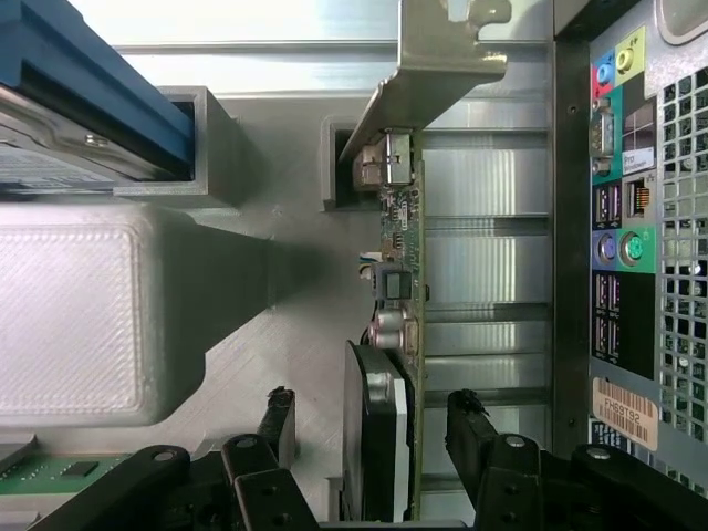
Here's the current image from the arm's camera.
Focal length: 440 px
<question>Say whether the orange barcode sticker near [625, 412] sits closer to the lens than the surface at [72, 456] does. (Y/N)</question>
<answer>Y</answer>
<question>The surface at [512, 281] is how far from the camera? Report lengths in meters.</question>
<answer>0.201 meters</answer>
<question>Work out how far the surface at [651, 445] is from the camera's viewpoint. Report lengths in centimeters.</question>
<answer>15.0 centimeters</answer>
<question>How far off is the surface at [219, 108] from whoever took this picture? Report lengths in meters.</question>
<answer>0.166 meters</answer>
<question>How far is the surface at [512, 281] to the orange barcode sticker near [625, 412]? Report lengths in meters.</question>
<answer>0.068 meters</answer>
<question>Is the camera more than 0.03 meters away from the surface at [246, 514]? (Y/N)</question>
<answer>Y</answer>
